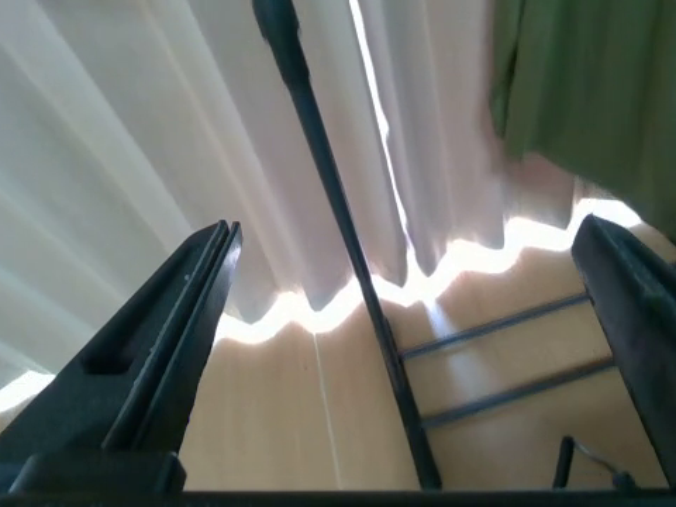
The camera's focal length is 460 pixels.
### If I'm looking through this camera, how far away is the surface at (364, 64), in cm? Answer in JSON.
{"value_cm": 62.4}

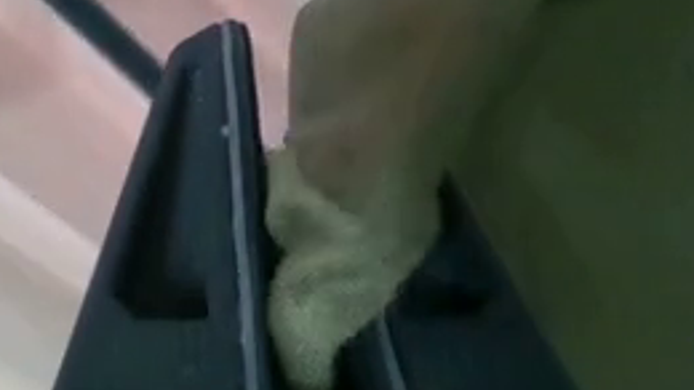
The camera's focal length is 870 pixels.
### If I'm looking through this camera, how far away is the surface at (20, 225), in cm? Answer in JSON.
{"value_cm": 76.6}

